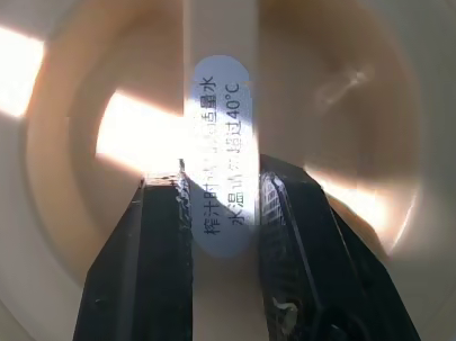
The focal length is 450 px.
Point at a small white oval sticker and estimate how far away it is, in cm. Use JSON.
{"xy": [221, 155], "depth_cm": 9.1}
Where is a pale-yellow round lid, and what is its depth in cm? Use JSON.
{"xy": [42, 146], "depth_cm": 10.6}
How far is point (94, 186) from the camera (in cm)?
11.5
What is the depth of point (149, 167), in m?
0.112
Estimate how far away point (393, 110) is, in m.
0.105
